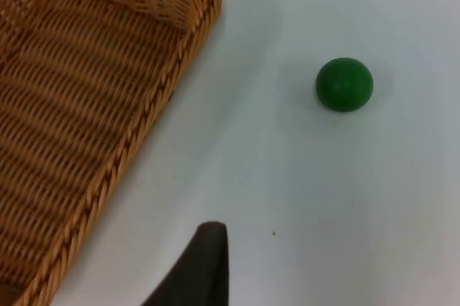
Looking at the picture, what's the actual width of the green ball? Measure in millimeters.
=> 44
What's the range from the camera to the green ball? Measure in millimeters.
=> 382
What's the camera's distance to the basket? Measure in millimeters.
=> 395
